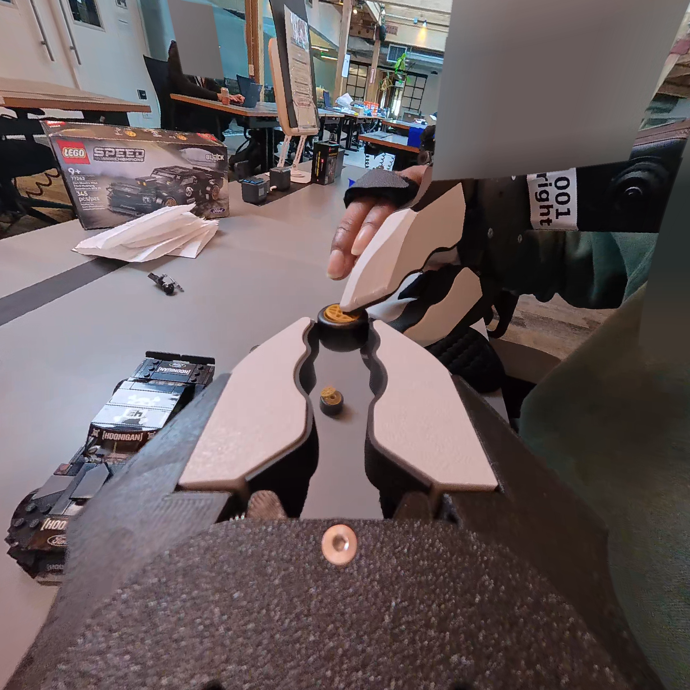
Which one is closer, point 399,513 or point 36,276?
point 399,513

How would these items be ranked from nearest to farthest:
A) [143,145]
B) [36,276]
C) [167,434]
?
[167,434] → [36,276] → [143,145]

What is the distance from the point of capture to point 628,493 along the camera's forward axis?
6.83 inches

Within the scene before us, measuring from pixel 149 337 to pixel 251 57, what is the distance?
19.332 ft

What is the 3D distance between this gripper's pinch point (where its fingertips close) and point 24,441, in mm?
276

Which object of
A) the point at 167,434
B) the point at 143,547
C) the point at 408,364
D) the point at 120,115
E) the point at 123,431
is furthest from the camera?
the point at 120,115

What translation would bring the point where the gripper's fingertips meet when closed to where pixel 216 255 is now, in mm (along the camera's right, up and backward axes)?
(-226, 149, -370)

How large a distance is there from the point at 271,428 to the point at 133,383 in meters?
0.22

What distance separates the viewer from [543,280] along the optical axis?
0.983 ft

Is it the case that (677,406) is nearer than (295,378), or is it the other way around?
(295,378)

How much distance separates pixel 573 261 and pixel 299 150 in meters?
1.21

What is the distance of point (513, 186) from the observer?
0.18 metres

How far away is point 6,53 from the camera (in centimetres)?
319.5

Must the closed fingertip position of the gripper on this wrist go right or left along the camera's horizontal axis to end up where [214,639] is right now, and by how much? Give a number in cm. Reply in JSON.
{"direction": "left", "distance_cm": 1.6}

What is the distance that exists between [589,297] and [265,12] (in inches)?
266.72

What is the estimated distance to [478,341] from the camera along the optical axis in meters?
0.40

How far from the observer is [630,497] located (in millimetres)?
172

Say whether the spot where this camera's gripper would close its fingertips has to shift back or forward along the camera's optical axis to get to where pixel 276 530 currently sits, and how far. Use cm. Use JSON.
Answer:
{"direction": "back", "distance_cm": 9.3}

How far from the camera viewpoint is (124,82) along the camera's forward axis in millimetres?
4416

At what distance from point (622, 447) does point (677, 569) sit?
0.07 metres

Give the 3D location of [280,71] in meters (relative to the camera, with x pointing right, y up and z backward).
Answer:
(-0.199, 0.846, -0.895)

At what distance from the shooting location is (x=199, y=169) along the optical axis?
0.56m

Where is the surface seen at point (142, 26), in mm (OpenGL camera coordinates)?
(-3120, 4905, -4452)

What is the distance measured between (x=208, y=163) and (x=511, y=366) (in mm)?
664

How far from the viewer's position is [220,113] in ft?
9.22

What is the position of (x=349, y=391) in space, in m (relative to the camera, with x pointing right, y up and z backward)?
(0.005, -0.051, -0.320)

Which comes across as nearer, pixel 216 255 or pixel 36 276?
pixel 36 276
